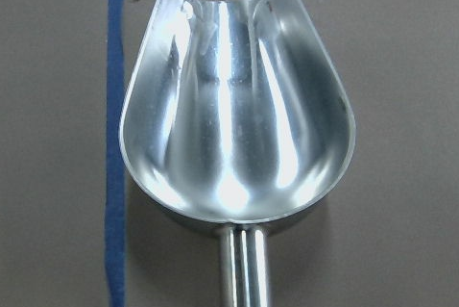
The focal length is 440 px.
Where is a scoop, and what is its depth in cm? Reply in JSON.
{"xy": [237, 123], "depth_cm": 22.2}
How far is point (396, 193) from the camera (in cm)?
21.7
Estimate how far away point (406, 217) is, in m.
0.213
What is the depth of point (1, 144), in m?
0.237
